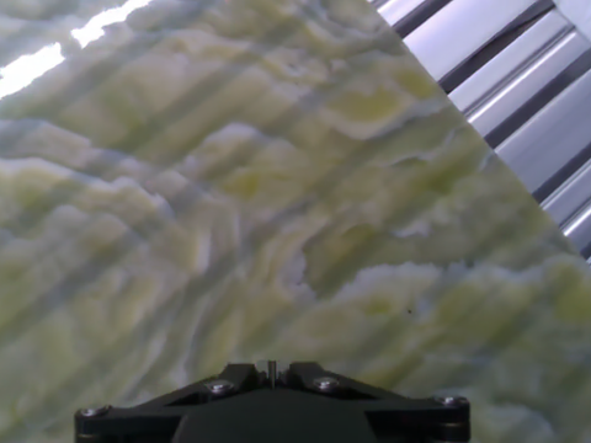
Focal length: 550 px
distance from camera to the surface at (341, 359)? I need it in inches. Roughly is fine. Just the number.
11
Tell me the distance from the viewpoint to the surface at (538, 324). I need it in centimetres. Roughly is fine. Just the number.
29
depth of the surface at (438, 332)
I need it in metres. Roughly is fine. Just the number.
0.29
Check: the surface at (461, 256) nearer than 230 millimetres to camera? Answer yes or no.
No.
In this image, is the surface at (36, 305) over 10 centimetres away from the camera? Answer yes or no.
Yes.
